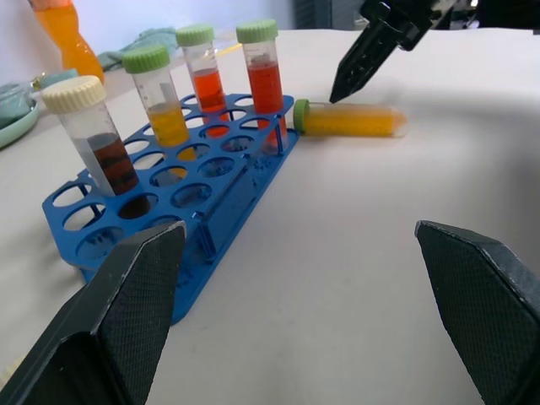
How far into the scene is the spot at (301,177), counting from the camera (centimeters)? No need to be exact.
30

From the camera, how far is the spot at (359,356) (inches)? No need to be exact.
6

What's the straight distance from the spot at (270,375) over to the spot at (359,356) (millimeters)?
45

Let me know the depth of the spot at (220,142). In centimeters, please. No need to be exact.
28

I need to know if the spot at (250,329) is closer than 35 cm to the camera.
yes

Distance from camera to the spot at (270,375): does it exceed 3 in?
yes

